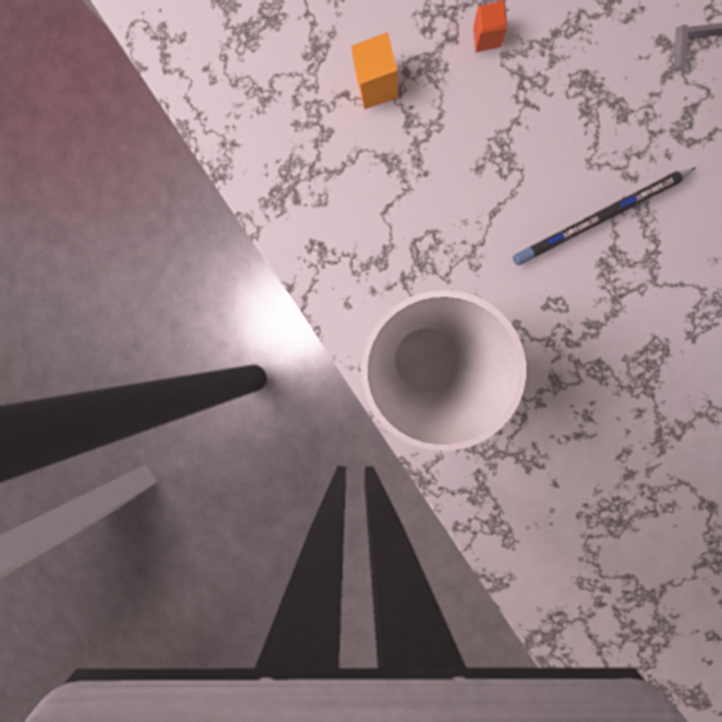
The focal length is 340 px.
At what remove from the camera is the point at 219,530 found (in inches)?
44.78

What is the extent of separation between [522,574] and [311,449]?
87.6 cm

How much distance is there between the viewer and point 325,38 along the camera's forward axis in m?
0.254

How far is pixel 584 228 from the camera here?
9.16 inches

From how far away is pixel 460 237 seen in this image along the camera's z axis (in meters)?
0.251

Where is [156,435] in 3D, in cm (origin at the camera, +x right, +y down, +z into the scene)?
(-69.6, 25.3, 114.4)

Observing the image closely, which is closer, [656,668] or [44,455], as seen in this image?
[656,668]

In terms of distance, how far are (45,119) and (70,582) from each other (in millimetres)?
1616

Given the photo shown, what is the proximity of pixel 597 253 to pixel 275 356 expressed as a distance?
94.8cm

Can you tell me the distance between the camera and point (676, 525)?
24.5 cm

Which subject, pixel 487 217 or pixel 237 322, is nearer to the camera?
pixel 487 217

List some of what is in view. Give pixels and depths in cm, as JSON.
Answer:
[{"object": "cup", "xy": [444, 370], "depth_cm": 25.4}, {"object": "pen", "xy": [601, 215], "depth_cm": 23.0}, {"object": "cube", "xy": [490, 26], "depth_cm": 22.3}, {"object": "block", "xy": [375, 70], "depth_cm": 22.6}]

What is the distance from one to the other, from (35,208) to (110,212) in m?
0.283

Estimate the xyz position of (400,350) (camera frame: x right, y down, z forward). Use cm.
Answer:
(3.0, -0.8, 25.7)

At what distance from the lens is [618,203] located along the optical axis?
22.9cm

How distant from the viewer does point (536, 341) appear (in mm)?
249

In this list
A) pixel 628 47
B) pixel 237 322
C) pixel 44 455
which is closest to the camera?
pixel 628 47

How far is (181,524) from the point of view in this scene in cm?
115.4
